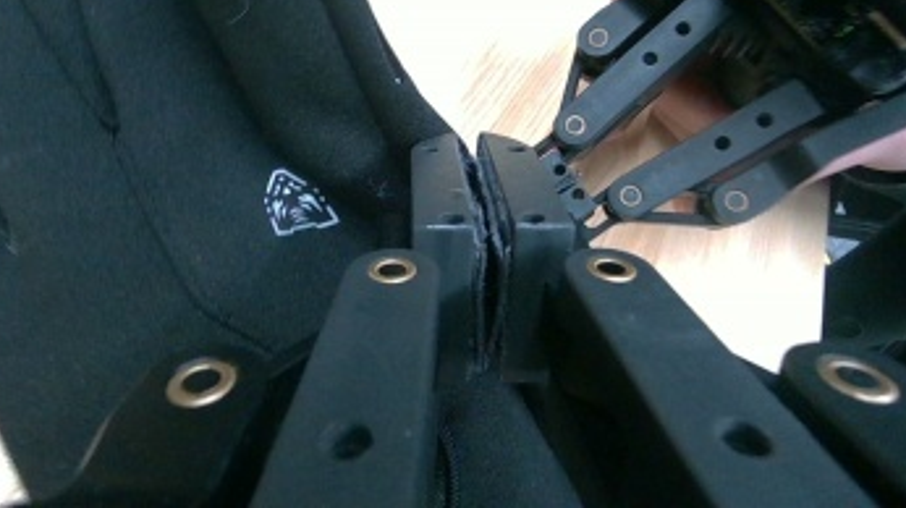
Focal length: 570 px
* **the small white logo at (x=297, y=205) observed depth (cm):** 13.7
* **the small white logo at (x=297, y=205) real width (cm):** 1.4
